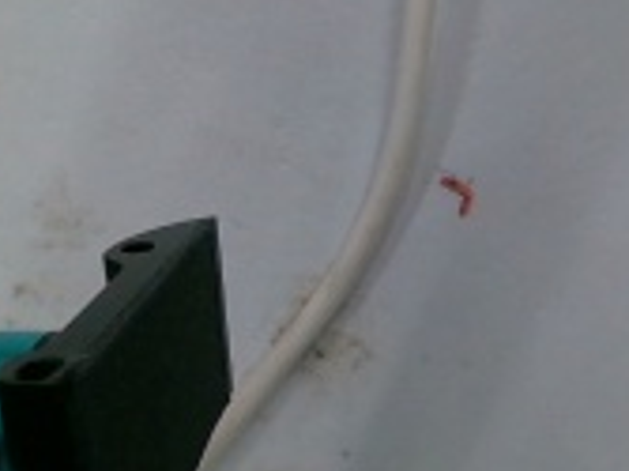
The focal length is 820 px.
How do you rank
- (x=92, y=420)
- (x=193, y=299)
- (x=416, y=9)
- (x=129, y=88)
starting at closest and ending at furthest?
(x=92, y=420) → (x=193, y=299) → (x=416, y=9) → (x=129, y=88)

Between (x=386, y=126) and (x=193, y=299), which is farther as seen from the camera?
(x=386, y=126)

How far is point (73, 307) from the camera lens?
231 millimetres

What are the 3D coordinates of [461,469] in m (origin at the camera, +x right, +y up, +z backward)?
(0.040, -0.063, -0.215)

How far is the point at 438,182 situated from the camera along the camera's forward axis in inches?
8.22

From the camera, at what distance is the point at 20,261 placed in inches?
9.14

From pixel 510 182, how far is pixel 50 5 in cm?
12.6

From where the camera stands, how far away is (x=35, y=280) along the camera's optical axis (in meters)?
0.232

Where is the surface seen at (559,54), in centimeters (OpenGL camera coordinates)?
(6.2, 4.5, -20.0)

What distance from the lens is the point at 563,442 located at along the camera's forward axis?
0.686 feet

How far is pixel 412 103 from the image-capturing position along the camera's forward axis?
0.203 metres

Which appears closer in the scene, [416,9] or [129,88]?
[416,9]

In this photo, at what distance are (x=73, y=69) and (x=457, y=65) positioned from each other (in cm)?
9.9

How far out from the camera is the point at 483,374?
21.1 cm

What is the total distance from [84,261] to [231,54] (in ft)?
0.222

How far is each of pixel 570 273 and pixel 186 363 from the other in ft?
0.437

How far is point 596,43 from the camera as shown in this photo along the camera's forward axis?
0.649ft
